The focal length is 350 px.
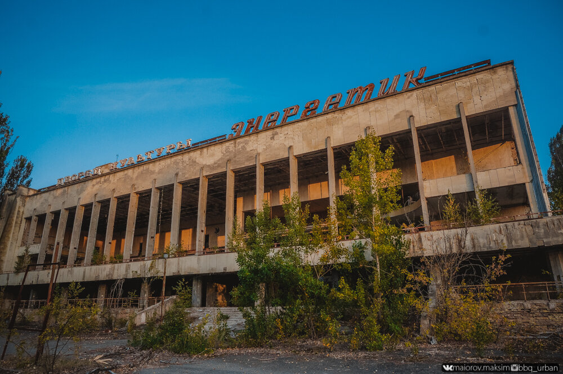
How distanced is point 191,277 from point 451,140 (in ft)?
83.3

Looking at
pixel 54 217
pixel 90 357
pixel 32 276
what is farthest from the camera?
pixel 54 217

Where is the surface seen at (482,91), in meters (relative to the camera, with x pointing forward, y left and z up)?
(23.97, -13.79, 6.54)

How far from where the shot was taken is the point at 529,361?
959 centimetres

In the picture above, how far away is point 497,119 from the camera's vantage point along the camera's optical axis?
2556 centimetres

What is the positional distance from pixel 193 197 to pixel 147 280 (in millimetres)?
11288

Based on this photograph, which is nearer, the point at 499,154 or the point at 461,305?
the point at 461,305

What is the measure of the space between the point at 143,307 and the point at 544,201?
28.9 meters

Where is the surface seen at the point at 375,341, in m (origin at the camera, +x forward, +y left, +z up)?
(12.39, -3.32, -5.45)

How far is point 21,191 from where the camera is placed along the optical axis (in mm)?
47094

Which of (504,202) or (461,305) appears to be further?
(504,202)

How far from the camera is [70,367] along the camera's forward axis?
10.1m

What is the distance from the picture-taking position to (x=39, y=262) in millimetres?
42938

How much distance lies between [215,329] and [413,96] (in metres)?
21.2

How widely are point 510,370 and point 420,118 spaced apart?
773 inches

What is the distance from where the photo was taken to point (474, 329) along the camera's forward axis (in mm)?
11414

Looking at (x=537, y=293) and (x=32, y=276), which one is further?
(x=32, y=276)

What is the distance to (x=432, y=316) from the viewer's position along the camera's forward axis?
13.3 metres

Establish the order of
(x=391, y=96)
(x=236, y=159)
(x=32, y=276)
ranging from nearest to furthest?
(x=391, y=96) < (x=236, y=159) < (x=32, y=276)

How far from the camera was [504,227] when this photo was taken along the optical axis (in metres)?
20.0

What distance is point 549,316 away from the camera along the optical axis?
1427cm

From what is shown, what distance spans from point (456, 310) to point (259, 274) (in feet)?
24.1

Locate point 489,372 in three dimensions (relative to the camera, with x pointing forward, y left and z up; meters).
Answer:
(9.00, -5.35, -4.76)
